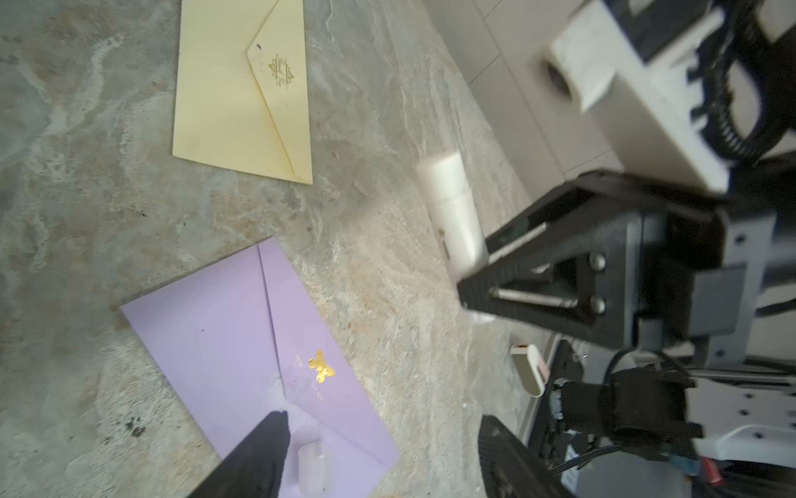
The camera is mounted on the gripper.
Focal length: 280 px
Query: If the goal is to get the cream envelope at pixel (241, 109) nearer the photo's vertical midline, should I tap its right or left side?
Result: Left
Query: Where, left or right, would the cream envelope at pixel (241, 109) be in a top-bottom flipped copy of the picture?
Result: Left
